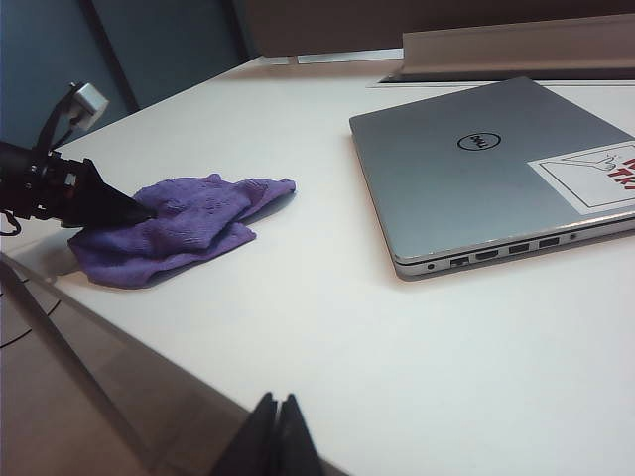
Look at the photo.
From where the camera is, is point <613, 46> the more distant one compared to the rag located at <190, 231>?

Yes.

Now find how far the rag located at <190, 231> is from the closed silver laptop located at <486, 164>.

Approx. 27.6 centimeters.

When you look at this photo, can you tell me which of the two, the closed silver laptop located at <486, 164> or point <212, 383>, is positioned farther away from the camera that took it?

The closed silver laptop located at <486, 164>.

